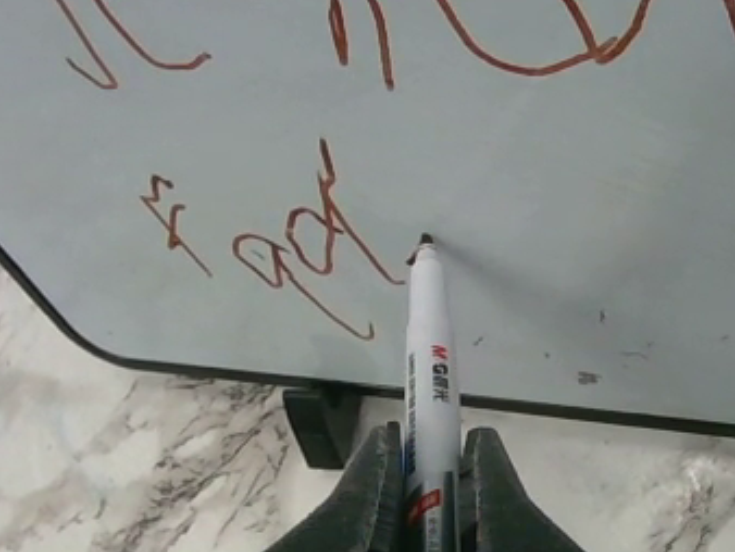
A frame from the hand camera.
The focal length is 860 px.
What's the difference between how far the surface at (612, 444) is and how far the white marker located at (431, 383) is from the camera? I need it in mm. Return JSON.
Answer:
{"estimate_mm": 92}
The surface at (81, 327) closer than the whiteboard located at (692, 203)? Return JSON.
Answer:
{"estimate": false}
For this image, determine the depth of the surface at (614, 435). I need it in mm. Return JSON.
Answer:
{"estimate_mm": 248}
